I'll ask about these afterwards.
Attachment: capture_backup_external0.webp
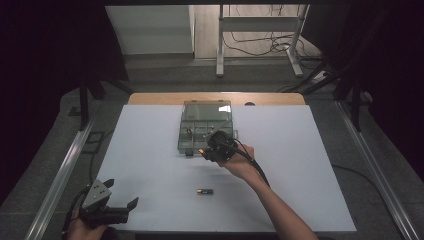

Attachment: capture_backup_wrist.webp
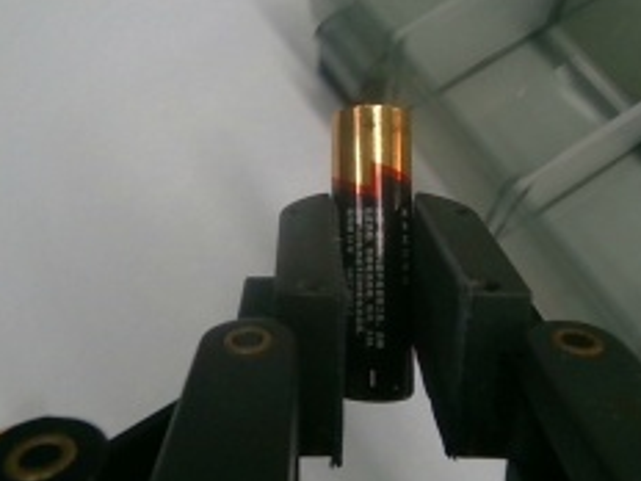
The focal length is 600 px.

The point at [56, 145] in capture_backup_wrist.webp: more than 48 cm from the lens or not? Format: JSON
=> {"value": false}
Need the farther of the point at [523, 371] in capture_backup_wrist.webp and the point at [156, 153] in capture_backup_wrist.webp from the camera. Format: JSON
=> {"value": "point at [156, 153] in capture_backup_wrist.webp"}
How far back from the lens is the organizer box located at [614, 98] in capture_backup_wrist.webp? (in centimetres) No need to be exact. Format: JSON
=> {"value_cm": 18}
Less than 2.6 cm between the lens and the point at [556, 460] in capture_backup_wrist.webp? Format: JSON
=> {"value": false}
